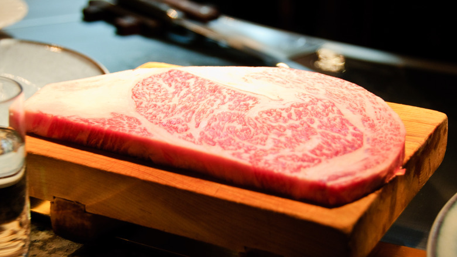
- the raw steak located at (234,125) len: 256mm
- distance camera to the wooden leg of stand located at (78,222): 450mm
